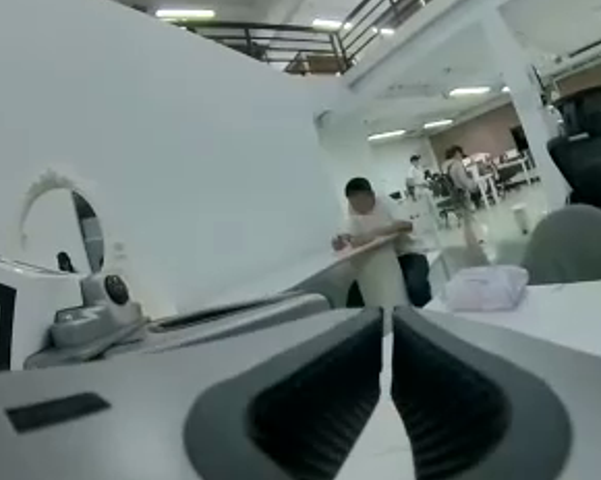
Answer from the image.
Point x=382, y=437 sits 395 millimetres from the camera.
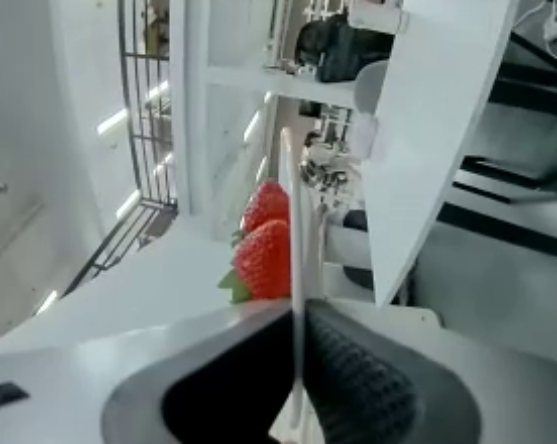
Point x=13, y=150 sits 4037 millimetres from the camera.
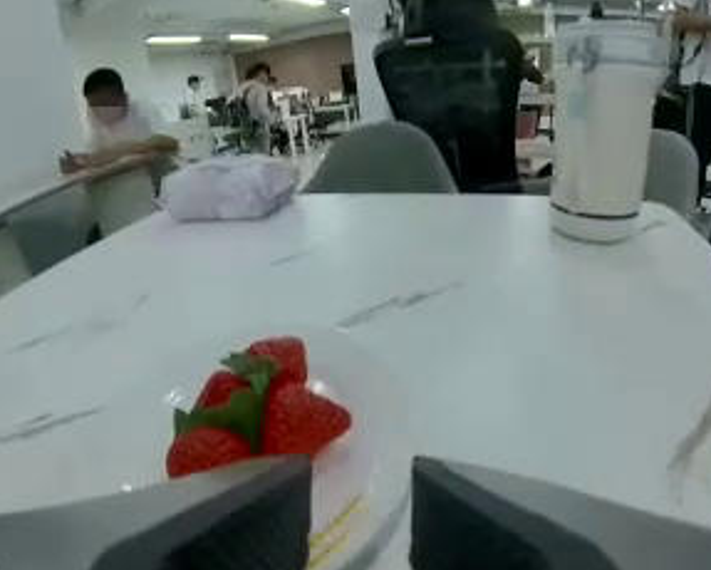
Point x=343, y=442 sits 158 millimetres from the camera.
